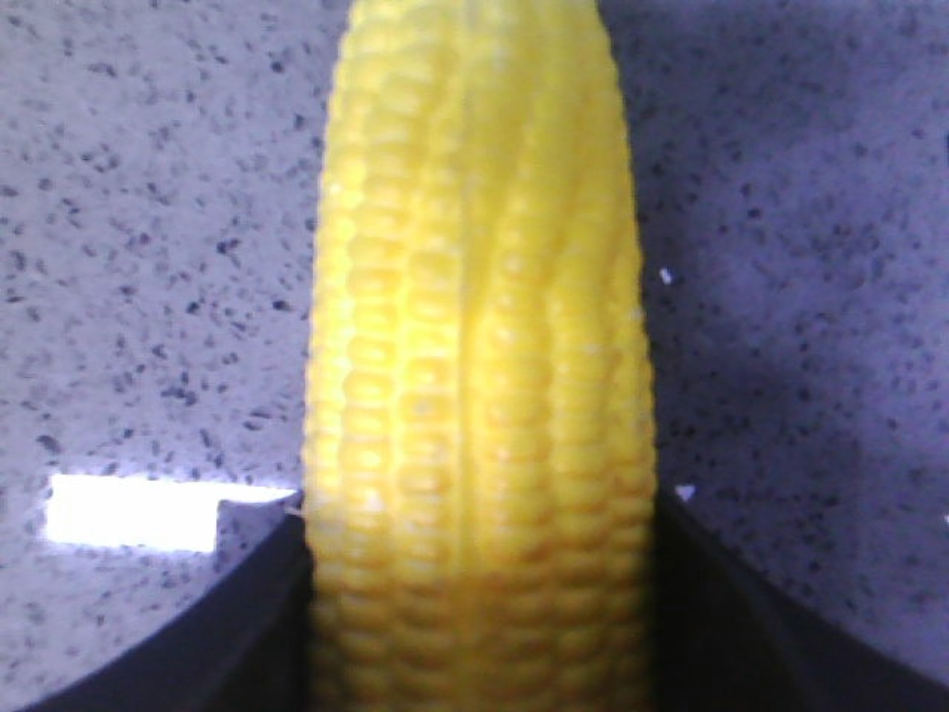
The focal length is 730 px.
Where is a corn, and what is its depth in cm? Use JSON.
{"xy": [479, 459], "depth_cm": 8.5}
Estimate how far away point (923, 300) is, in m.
0.132
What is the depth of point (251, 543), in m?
0.133
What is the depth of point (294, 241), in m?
0.132
